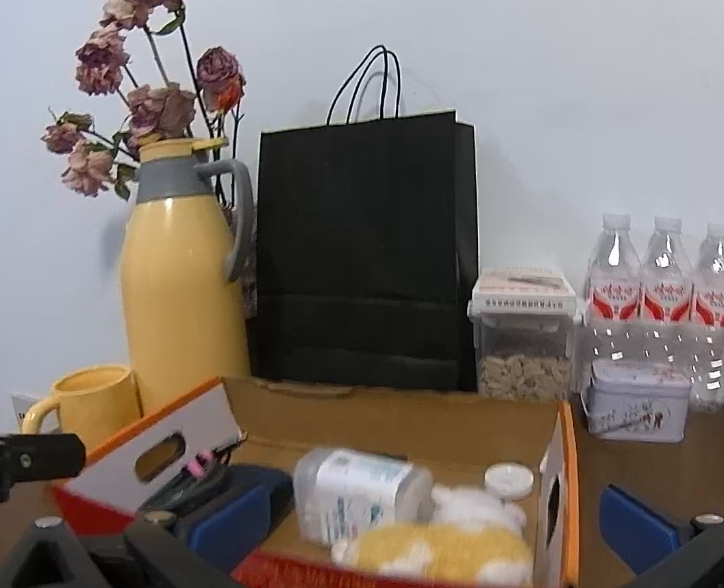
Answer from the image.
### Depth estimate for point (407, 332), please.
0.553 meters

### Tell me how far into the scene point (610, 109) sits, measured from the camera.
0.530 meters

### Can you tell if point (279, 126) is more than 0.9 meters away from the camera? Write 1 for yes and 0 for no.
0

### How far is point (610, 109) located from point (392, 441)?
0.455 meters

